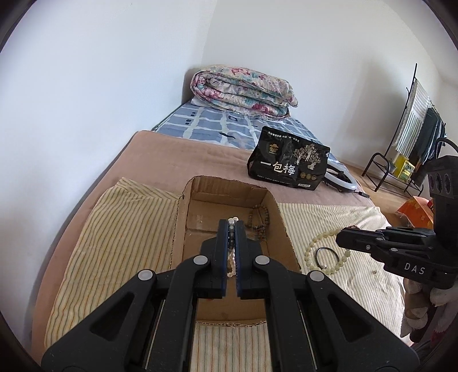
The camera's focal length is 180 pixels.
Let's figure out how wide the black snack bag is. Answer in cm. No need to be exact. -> 15 cm.
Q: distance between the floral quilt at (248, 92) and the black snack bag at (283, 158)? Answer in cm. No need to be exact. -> 79 cm.
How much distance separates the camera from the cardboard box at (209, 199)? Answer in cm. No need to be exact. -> 37 cm.
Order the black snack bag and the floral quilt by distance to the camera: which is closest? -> The black snack bag.
